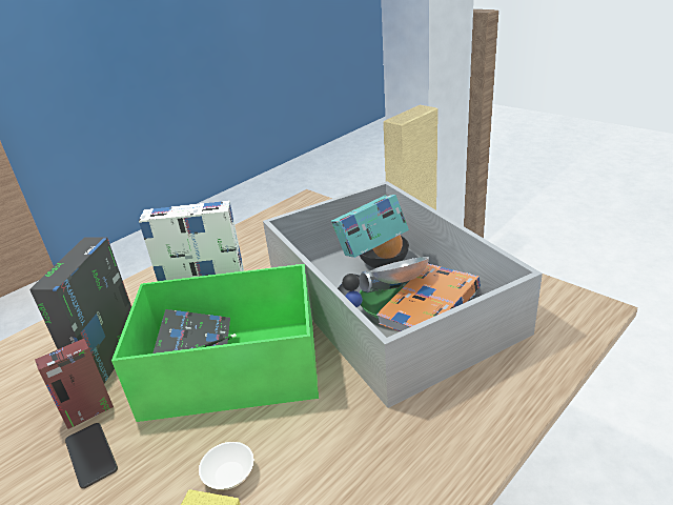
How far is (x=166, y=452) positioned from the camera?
1.057 m

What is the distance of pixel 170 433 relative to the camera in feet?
3.595

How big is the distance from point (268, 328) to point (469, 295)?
0.491 meters

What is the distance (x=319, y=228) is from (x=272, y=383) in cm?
56.8

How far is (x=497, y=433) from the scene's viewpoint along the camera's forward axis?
103.0 centimetres

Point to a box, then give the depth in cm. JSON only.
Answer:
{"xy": [85, 301], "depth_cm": 116.4}

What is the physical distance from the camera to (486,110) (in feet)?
9.046

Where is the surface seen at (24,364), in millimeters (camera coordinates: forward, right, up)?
(1314, -749, -269)

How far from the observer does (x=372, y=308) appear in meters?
1.370

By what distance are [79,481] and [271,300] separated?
0.537 m

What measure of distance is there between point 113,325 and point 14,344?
1.073ft

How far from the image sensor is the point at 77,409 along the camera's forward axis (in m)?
1.122

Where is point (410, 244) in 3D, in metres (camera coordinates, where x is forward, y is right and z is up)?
(1.594, 0.216, 0.023)

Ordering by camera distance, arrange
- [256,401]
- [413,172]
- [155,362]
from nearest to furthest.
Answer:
[155,362] < [256,401] < [413,172]

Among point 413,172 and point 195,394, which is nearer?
point 195,394

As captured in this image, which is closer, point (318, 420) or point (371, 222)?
point (318, 420)

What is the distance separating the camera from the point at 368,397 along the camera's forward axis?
1135 mm

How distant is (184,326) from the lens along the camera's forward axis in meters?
1.236

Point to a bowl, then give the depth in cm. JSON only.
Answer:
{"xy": [401, 273], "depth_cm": 120.5}

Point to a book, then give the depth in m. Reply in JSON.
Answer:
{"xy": [428, 297], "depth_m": 1.205}
